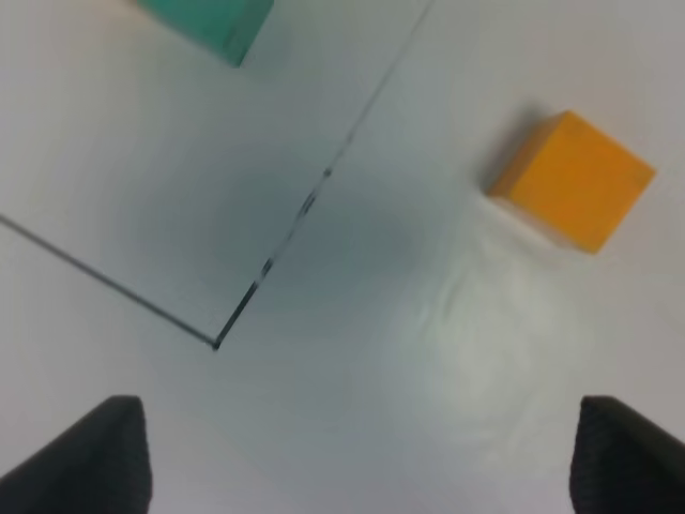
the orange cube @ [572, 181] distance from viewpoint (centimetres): 25
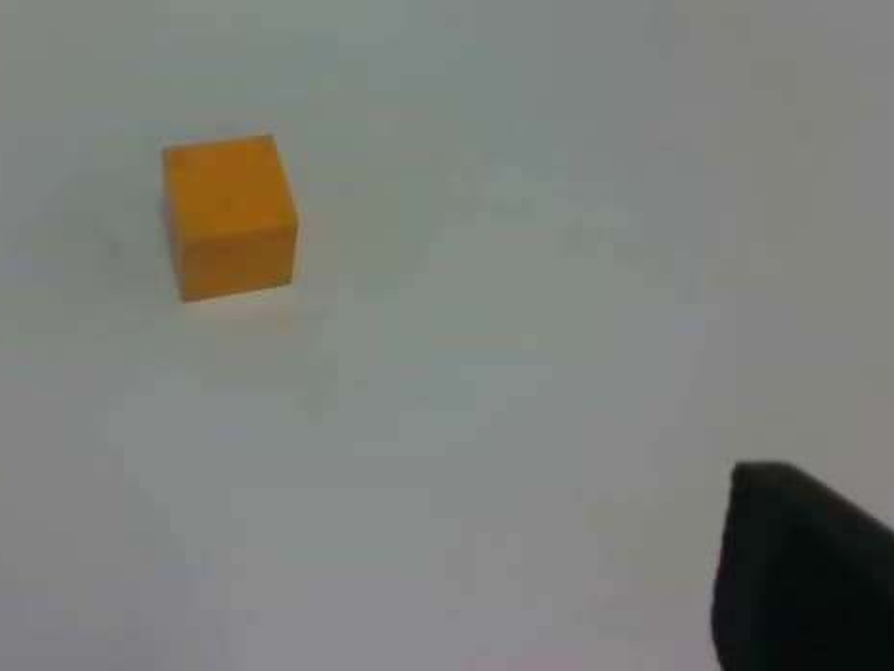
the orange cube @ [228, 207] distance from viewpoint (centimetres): 38
